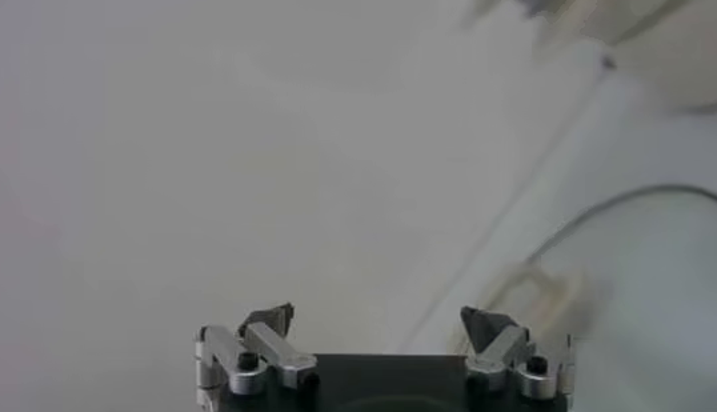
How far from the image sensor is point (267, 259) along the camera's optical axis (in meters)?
0.643

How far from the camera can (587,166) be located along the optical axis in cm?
43.4

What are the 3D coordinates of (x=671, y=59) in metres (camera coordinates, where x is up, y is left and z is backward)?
(0.093, -0.197, -0.272)

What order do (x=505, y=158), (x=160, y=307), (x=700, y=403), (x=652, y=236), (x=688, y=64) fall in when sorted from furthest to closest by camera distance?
(x=160, y=307), (x=505, y=158), (x=652, y=236), (x=688, y=64), (x=700, y=403)

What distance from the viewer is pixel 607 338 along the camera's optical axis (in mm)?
279

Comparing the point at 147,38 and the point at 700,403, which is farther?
the point at 147,38

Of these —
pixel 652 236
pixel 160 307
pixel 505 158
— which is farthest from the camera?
pixel 160 307

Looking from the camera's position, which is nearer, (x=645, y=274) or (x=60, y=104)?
(x=645, y=274)

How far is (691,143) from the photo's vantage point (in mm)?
302

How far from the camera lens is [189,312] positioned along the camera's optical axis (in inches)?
26.18

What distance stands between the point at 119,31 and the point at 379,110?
380 millimetres

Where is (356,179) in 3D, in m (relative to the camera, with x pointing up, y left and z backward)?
(0.037, 0.003, -0.618)

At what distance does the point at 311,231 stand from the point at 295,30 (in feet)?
0.917

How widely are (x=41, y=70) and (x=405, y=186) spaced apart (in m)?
0.545

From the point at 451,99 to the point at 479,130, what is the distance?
56 mm

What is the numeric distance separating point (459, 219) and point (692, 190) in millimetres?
344

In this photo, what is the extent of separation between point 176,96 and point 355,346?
1.453 ft

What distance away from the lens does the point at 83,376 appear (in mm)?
695

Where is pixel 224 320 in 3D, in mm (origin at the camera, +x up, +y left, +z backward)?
(-172, 202, -661)

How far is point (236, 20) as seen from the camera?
23.86 inches

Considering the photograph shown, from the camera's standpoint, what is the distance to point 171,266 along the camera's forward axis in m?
0.658

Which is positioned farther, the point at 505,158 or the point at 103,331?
the point at 103,331

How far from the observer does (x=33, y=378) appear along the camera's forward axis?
704 mm
